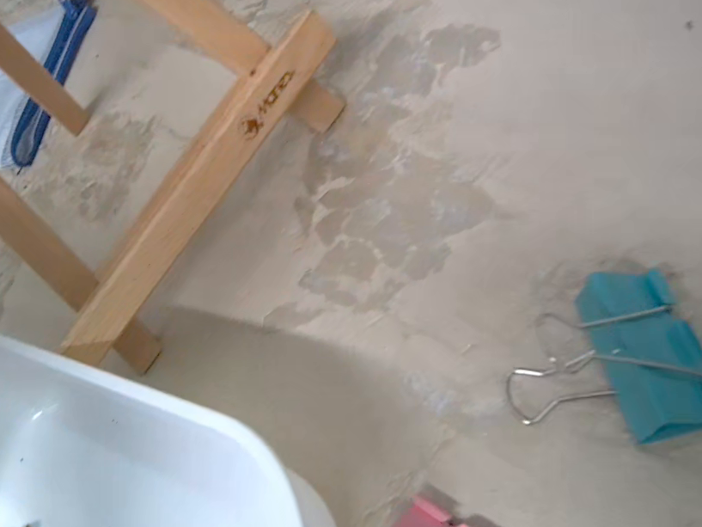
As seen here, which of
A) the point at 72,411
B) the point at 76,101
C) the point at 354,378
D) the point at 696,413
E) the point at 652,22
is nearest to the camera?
the point at 696,413

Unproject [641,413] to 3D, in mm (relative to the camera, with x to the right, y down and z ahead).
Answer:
(89, 46, 207)

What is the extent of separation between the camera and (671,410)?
20.3 centimetres

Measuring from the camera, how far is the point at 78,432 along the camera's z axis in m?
0.30

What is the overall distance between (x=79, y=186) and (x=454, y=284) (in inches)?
11.17

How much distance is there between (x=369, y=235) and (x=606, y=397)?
116 mm

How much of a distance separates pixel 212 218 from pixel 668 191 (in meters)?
0.21

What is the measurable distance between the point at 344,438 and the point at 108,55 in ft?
1.18

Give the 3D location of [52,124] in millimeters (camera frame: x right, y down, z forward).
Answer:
(-247, -109, 446)

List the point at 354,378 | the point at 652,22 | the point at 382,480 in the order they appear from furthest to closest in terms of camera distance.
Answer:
1. the point at 652,22
2. the point at 354,378
3. the point at 382,480

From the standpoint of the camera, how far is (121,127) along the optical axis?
1.326 feet

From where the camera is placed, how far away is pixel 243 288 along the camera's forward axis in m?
0.30

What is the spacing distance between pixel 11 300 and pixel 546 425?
1.149 feet

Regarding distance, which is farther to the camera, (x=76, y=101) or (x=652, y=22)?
(x=76, y=101)

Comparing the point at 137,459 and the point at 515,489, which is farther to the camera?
the point at 137,459

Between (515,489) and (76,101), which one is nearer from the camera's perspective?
(515,489)

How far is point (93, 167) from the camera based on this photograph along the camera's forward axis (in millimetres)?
399

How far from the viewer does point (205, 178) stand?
0.27 meters

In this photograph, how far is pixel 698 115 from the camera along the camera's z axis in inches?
10.05

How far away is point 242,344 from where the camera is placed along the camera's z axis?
0.942 feet

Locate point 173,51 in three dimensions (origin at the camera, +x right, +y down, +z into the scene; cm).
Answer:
(-13.2, -14.4, 41.4)

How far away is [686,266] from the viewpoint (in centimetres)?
23.4

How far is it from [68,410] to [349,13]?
273 mm
